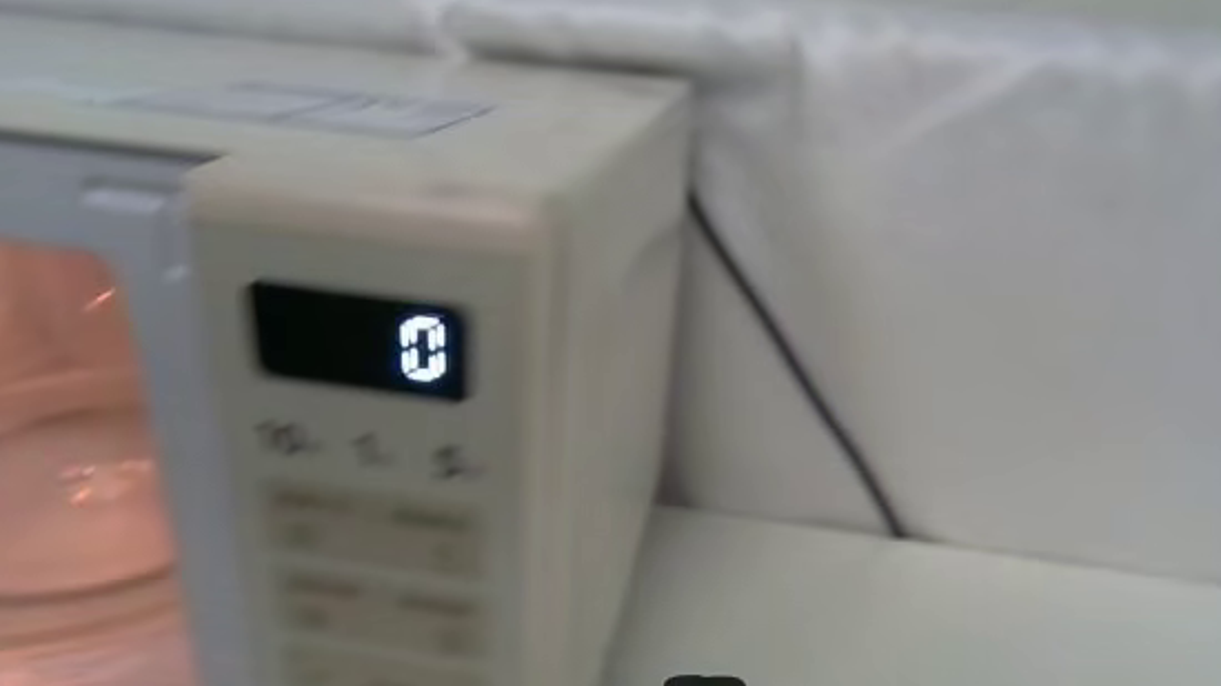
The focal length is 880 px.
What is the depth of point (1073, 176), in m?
0.431
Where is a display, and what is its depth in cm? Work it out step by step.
Pixel: (338, 338)
Endpoints: (255, 328), (467, 355)
Size in pixels = √((467 − 255)² + (355 − 328)²) = 214 px
Physical size ≈ 5.0 cm
Distance = focal length × physical size ÷ size in pixels = 880 × 5.0 ÷ 214 = 20.6 cm
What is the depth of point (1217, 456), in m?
0.485
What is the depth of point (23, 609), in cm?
34.5
